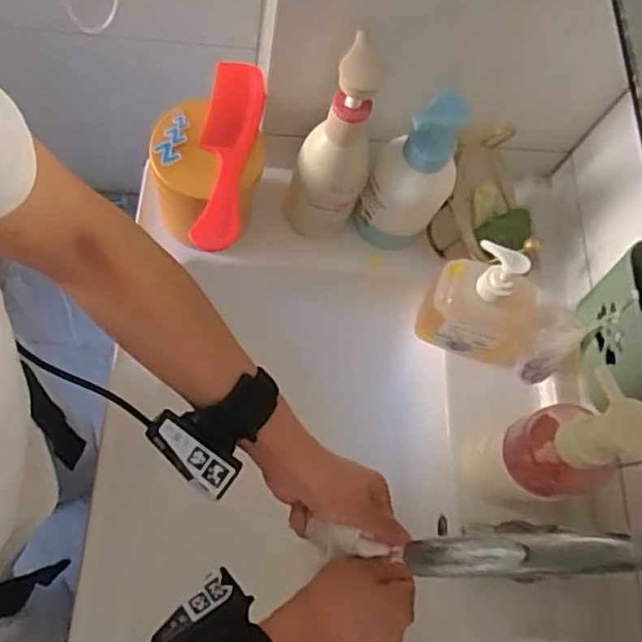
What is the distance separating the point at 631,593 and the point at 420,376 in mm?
293

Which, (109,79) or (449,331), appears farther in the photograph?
(109,79)

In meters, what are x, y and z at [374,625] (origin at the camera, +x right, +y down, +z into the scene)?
(0.035, 0.214, 0.474)

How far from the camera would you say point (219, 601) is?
0.456 meters

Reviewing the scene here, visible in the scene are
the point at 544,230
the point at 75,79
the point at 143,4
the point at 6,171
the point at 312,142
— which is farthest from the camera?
the point at 75,79

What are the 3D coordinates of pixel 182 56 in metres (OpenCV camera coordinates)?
(-0.255, -0.489, 1.102)

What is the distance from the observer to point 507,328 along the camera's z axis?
600mm

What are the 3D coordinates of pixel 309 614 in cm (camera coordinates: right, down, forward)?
(-1.0, 20.3, 45.9)

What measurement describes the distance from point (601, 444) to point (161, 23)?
962mm

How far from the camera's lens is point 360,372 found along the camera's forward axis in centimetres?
79.2

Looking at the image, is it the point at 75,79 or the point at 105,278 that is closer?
the point at 105,278

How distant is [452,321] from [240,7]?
69.4 centimetres

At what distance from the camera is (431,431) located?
0.796m

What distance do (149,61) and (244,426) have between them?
0.894 meters

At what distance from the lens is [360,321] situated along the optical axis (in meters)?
0.762

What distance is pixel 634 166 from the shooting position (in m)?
0.626

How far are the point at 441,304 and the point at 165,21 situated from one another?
2.520ft

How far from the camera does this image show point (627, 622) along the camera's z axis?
0.569 m

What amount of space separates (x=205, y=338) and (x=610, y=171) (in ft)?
1.519

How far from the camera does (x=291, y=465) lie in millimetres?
473

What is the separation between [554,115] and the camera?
65.1cm

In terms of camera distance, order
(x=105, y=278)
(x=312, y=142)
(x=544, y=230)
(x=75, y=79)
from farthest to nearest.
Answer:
(x=75, y=79)
(x=544, y=230)
(x=312, y=142)
(x=105, y=278)

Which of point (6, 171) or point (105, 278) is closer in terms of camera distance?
point (6, 171)
